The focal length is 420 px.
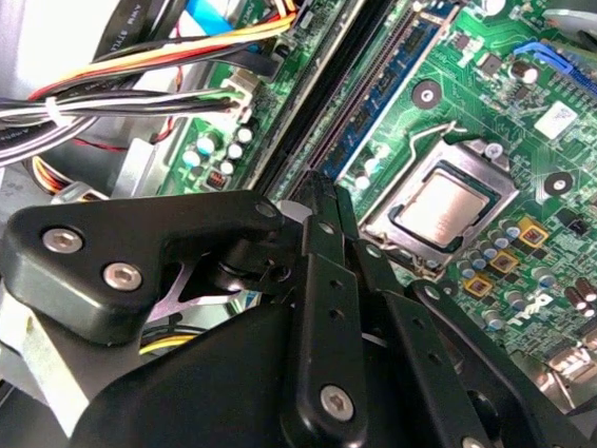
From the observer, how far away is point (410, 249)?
20.6 cm

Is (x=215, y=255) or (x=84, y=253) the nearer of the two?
(x=84, y=253)

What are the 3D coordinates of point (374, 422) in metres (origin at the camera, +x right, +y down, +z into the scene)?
(0.013, 0.034, 0.072)

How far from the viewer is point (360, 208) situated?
0.660 ft

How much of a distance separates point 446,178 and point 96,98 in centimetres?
14.1

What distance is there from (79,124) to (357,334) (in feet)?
0.396

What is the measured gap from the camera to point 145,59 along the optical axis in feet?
0.402

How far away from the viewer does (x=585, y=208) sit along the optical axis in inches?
7.61

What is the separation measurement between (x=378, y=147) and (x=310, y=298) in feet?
0.380

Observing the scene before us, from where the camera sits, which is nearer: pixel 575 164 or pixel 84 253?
pixel 84 253

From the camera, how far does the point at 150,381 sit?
2.38 inches

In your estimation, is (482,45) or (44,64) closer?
(482,45)

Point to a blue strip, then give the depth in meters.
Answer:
(395, 82), 0.169 meters

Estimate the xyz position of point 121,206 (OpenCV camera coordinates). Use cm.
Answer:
(-3.7, -0.4, 8.8)

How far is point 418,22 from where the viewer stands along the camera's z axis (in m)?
0.156

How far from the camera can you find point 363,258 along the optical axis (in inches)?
4.87

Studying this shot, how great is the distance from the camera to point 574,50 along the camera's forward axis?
130mm

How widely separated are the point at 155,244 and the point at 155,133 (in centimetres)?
13.5
